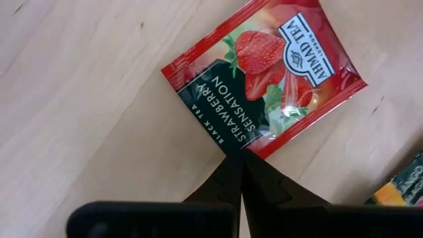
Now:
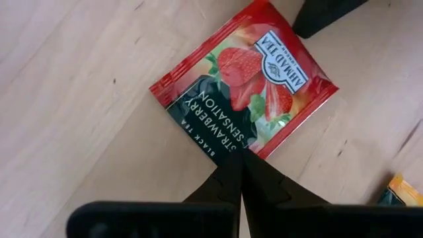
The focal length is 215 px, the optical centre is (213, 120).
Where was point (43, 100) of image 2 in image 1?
[70, 46]
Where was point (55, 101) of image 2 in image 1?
[82, 47]
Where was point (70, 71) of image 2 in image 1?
[95, 13]
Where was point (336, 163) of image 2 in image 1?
[370, 120]
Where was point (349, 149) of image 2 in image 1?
[385, 105]
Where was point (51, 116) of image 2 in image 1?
[79, 62]
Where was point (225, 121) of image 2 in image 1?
moved
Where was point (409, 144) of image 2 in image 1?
out of view
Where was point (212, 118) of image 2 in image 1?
moved
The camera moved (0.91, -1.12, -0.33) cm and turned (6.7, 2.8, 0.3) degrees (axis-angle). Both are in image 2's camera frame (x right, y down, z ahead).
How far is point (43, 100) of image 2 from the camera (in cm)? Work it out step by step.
In image 1: (70, 46)
Lens distortion: small
Without the rotation = (70, 46) rotated by (-6.7, -2.8, -0.3) degrees = (59, 72)
Disparity in y = 72 - 100 = -28 px
Pixels from centre = 72 - 120 = -48 px
Depth = (focal length · move down - pixels from centre · move ahead) / disparity = (215 · (-1.12) - (-48) · (-0.33)) / (-28) = (-240.8 - 15.84) / (-28) = -256.64 / (-28) = 9.2 cm
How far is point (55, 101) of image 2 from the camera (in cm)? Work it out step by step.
In image 1: (82, 47)
Lens distortion: small
Without the rotation = (82, 47) rotated by (-6.7, -2.8, -0.3) degrees = (71, 73)
Disparity in y = 73 - 101 = -28 px
Pixels from centre = 73 - 120 = -47 px
Depth = (focal length · move down - pixels from centre · move ahead) / disparity = (215 · (-1.12) - (-47) · (-0.33)) / (-28) = (-240.8 - 15.51) / (-28) = -256.31 / (-28) = 9.2 cm
